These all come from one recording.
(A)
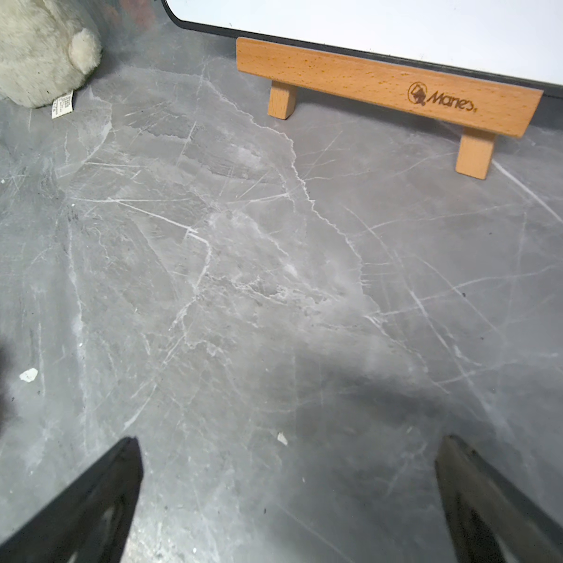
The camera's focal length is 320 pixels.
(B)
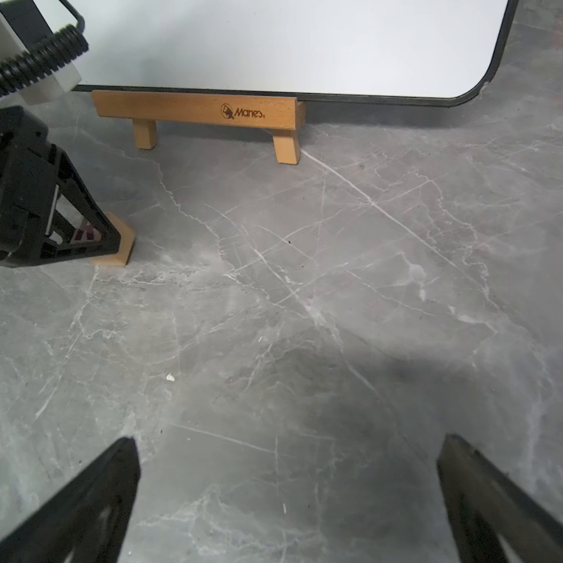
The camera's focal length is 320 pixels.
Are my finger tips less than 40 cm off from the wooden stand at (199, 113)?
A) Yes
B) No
A)

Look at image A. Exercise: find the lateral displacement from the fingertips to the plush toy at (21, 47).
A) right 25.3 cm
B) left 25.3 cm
B)

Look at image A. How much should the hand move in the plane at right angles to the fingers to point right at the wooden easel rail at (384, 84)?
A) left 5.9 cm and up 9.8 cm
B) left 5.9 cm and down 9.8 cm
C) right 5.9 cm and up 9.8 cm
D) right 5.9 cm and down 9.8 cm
C)

